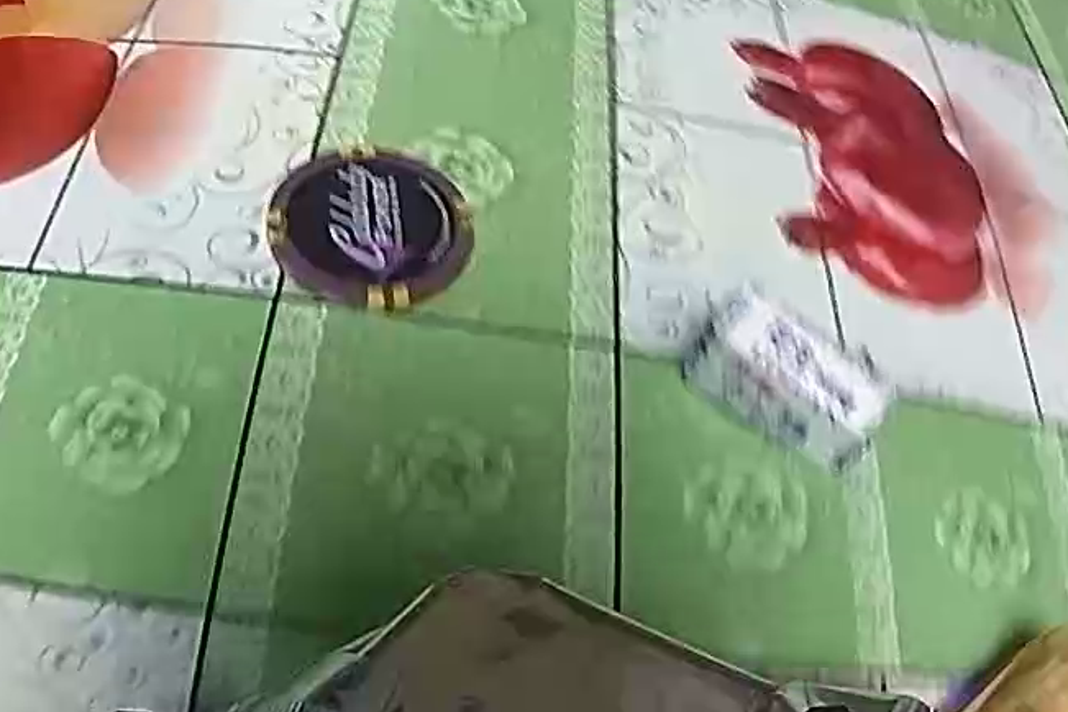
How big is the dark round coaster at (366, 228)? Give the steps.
Actual size ≈ 3.8 cm
Edge pixels: (267, 207), (472, 248)
Size in the image = √((472 − 267)² + (248 − 207)²) = 209 px
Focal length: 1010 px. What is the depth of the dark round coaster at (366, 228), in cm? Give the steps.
Distance from the camera = focal length × actual size / size in the image = 1010 × 3.8 / 209 = 18.4 cm
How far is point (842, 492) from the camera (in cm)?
16.9
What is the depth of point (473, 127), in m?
0.200
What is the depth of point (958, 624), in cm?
16.0
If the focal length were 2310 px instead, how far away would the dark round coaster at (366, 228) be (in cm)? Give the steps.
Distance from the camera = focal length × actual size / size in the image = 2310 × 3.8 / 209 = 42.0 cm
